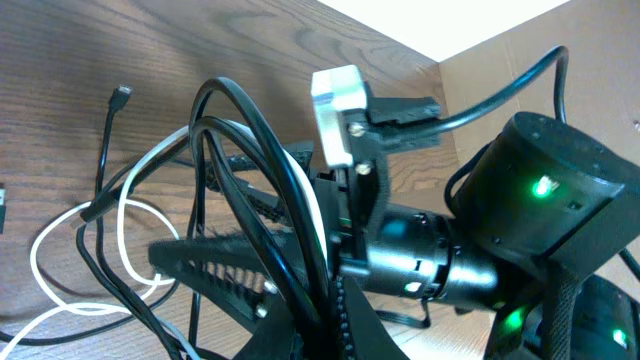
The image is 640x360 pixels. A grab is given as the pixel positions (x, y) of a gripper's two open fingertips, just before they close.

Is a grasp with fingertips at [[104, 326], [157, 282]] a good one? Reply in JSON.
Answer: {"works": true}

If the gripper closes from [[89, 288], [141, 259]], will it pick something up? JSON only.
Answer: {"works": false, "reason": "blocked"}

